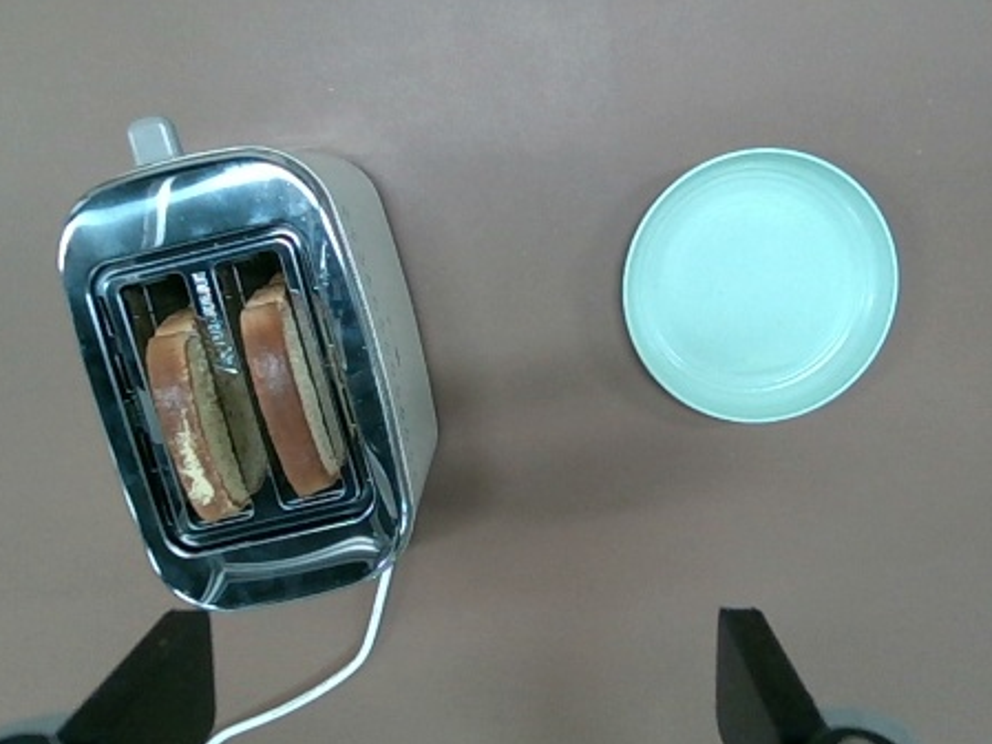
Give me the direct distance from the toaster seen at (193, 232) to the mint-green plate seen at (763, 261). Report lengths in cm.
39.2
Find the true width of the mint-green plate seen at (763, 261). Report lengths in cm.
19.8
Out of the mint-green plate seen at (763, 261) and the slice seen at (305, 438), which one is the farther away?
mint-green plate
